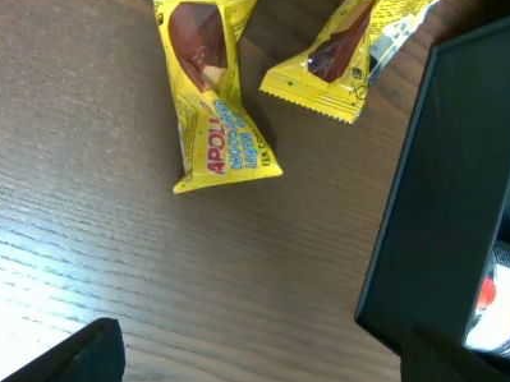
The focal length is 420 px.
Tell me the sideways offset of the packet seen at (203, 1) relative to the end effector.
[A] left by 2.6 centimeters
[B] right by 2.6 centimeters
[A]

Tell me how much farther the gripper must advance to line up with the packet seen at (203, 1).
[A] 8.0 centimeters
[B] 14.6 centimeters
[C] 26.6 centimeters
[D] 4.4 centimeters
[B]

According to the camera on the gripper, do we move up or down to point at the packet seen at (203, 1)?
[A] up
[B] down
[A]

